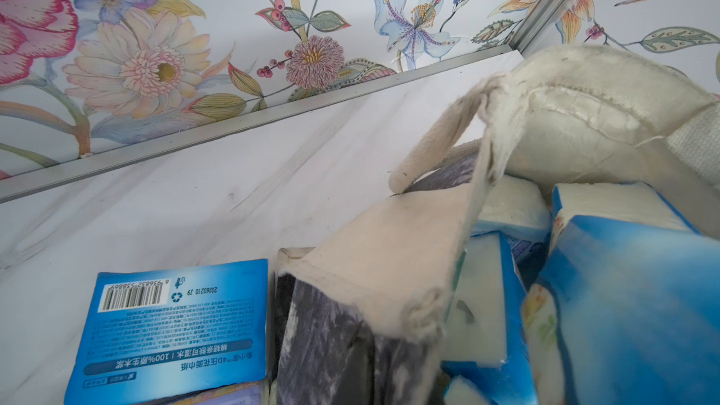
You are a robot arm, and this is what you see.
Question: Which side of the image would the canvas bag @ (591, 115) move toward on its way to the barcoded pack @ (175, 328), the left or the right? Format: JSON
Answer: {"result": "left"}

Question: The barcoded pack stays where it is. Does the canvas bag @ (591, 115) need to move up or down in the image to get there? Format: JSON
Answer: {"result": "down"}

